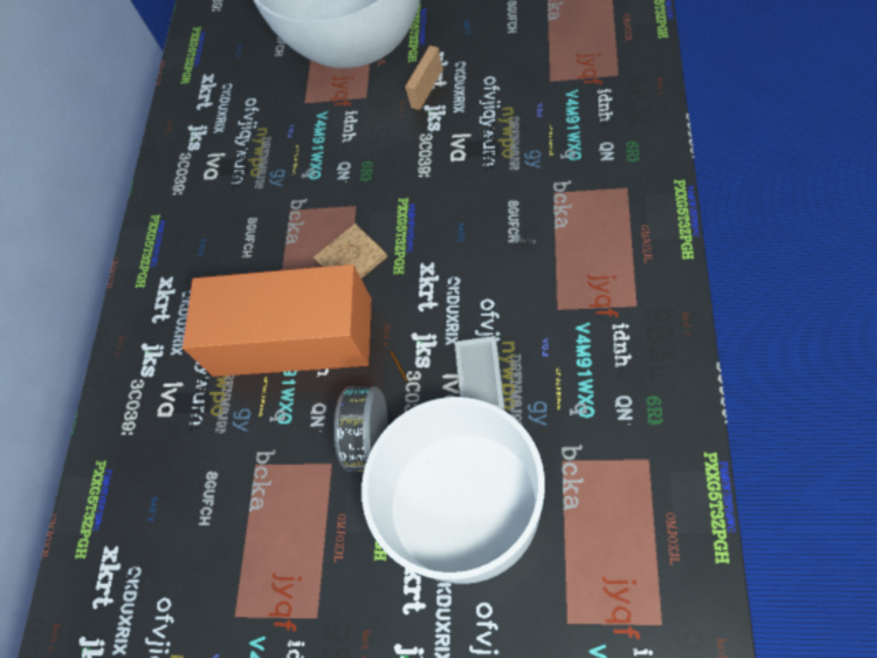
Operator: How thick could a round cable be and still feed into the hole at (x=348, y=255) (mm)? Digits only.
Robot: 30
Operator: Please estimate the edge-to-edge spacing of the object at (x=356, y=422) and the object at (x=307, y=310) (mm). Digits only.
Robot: 44
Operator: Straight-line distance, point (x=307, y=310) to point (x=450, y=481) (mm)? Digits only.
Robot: 230
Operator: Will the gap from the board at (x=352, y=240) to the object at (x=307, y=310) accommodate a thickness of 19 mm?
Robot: no
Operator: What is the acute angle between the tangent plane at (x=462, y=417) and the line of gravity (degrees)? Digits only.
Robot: 6
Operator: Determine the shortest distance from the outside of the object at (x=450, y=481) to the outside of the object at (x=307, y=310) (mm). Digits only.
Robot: 105
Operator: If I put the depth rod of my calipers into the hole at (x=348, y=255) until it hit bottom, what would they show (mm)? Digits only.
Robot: 4
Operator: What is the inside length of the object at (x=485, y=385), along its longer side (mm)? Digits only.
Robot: 74
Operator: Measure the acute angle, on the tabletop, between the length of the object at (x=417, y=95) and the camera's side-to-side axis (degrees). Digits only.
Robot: 64
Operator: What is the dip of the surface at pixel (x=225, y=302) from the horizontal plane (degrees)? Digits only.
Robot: 0
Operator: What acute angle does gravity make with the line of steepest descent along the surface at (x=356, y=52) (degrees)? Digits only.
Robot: 20
